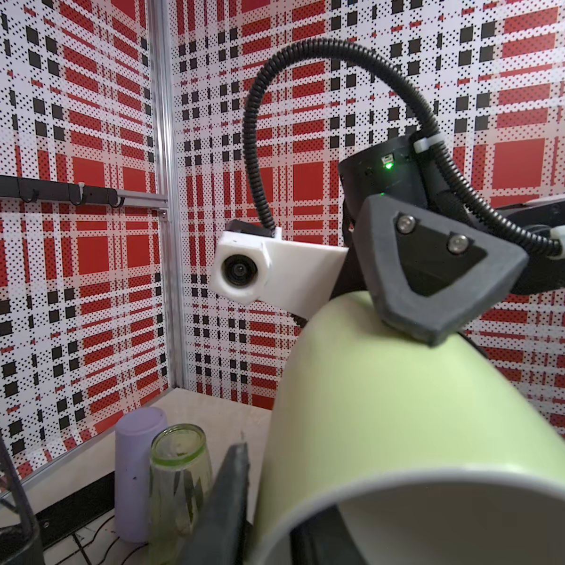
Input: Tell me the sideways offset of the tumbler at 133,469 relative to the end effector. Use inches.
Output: Left 6.4 inches
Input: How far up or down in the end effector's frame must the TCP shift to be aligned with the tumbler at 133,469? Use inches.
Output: Down 11.2 inches
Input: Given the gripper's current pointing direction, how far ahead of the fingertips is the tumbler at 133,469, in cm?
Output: 18.8 centimetres
